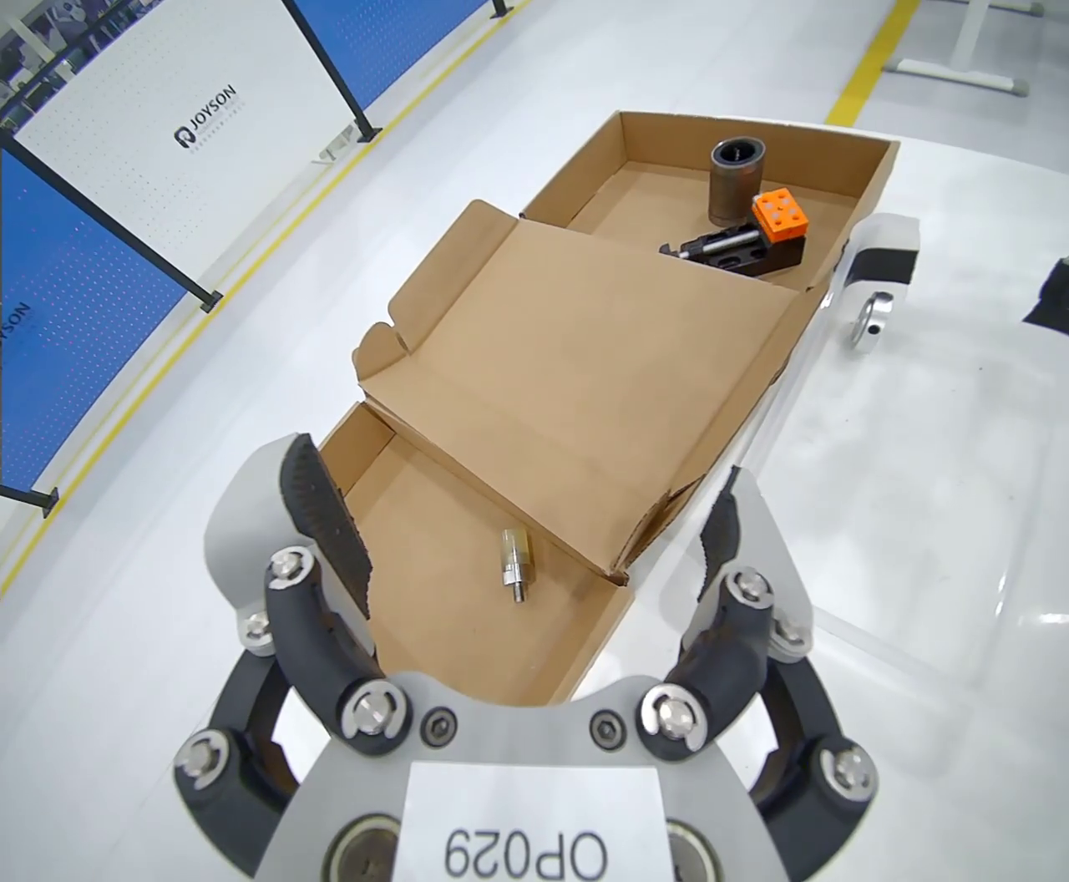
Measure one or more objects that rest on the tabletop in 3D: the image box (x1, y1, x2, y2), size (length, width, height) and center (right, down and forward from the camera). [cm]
metal ring: [850, 291, 894, 353], [3.5, 2.0, 4.3], [27.7, -9.4, 33.1] cm

